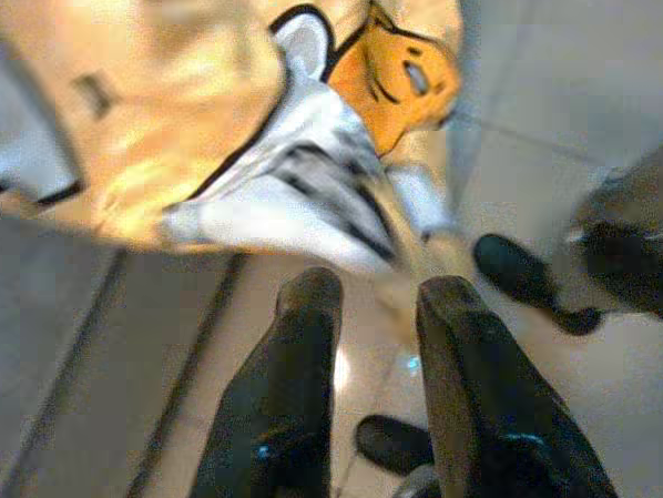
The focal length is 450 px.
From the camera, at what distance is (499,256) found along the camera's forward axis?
0.614 meters

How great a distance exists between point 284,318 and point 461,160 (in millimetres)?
629

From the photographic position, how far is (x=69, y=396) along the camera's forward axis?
0.413 m

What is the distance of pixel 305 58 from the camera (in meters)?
0.289

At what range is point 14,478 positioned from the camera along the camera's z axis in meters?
0.390

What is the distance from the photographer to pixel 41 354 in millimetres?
365

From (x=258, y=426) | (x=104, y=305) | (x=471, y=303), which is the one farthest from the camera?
(x=104, y=305)

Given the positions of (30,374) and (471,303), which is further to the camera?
(30,374)

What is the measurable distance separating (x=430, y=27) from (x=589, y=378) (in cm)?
50.0

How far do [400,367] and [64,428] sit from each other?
409 mm

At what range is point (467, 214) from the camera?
651mm

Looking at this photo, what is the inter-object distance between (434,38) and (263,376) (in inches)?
14.18

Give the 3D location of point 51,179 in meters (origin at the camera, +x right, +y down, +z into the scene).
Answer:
(-0.142, -0.035, 0.234)

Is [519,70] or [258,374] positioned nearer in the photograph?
[258,374]

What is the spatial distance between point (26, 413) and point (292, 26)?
14.30 inches

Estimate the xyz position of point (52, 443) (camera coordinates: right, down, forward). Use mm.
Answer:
(-254, 177, 417)

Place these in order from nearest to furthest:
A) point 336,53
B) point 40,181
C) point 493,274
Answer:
point 40,181, point 336,53, point 493,274

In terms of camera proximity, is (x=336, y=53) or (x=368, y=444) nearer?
(x=336, y=53)

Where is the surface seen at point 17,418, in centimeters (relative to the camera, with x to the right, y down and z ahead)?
(-25.1, 13.6, 36.6)

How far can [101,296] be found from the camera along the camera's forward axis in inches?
15.90

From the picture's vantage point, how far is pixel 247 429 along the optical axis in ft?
0.198

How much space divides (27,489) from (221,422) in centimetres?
47.2

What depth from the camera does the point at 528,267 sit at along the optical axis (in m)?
0.609
